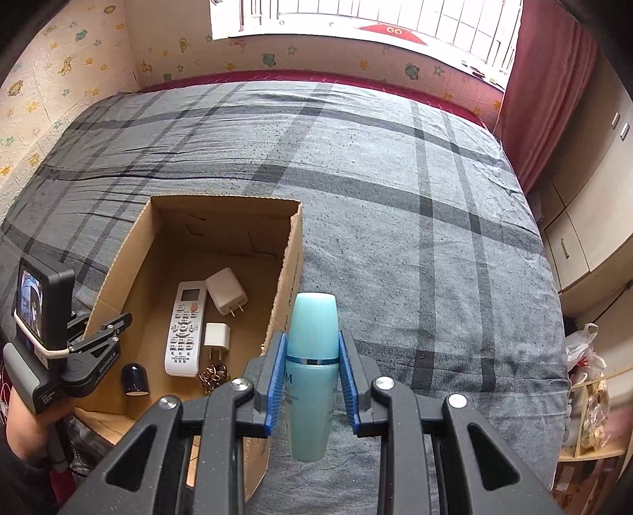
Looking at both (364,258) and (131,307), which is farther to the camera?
(364,258)

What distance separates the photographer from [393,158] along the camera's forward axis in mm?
484

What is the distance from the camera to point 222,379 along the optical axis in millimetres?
258

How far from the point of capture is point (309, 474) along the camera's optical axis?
0.692 ft

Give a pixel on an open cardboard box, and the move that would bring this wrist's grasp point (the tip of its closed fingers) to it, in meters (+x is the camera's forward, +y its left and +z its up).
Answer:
(290, 252), offset (0.095, 0.021, 0.057)

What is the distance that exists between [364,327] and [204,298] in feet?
0.71

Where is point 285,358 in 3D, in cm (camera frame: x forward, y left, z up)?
(10.9, 1.2, -3.9)

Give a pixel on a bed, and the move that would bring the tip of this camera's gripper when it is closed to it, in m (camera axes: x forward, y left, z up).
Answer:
[395,190], offset (0.301, -0.159, 0.199)

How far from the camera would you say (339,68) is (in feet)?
2.79

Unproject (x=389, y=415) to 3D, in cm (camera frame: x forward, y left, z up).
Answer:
(6.4, -2.4, -4.4)

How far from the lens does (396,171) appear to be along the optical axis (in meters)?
0.46

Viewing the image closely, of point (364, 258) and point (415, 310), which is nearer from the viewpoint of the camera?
point (415, 310)

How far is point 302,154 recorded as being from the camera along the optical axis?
1.553ft

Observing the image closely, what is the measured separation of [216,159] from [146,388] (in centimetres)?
47.0

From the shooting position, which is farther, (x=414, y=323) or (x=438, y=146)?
(x=438, y=146)

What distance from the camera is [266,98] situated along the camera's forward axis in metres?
0.60

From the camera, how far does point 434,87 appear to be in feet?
2.63

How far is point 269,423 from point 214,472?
0.089 feet

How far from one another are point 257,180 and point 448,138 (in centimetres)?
56.2
